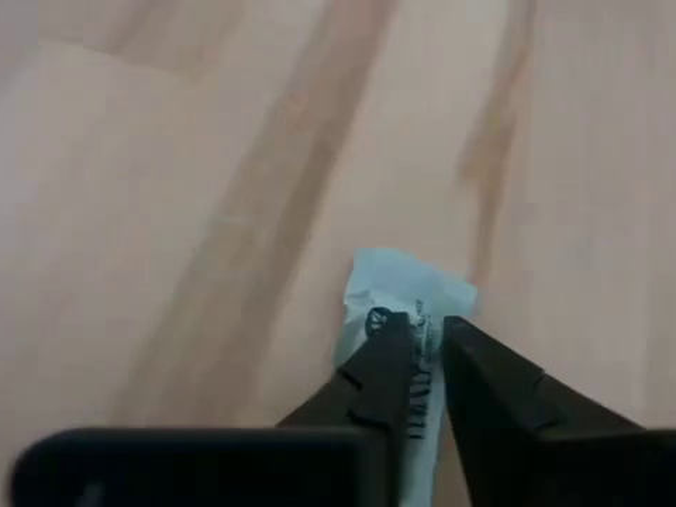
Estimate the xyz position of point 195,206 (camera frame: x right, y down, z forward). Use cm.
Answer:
(-2.9, -1.0, 9.5)

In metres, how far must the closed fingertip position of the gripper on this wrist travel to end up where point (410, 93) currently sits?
0.058

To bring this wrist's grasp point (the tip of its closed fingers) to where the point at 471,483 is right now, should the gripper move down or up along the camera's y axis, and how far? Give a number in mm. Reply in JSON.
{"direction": "down", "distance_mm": 23}

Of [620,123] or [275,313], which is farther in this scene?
[620,123]

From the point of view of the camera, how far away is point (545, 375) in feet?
0.231

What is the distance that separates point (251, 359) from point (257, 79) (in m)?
0.063

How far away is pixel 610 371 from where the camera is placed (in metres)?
0.092

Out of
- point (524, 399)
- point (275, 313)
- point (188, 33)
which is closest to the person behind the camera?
point (524, 399)

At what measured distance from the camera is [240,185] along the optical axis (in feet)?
0.318

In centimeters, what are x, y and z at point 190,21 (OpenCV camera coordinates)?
(-3.4, -5.3, 10.8)

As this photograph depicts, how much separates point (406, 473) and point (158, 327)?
5.2 centimetres

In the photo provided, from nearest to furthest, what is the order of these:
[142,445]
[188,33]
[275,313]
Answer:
[142,445] → [275,313] → [188,33]

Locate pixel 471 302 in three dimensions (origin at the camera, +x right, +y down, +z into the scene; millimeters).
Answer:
(27, 10, 91)

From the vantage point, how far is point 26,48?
10.2 cm

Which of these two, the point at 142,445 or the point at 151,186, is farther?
the point at 151,186

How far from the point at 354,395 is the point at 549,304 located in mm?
53

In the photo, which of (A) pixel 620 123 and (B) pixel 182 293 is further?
(A) pixel 620 123

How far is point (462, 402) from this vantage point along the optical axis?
84mm

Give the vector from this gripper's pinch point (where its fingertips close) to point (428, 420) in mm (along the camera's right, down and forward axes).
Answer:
(-3, 12, -24)

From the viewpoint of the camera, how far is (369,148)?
10.2cm

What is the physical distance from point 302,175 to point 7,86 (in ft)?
0.204

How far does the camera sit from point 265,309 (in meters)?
0.085

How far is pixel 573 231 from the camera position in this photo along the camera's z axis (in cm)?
10.1

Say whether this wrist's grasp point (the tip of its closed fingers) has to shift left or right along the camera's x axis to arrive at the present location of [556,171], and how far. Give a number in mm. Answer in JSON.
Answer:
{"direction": "right", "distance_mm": 33}

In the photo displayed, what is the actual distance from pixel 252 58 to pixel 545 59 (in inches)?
2.95

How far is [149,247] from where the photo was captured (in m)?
0.090

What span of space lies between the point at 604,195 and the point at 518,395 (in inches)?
2.60
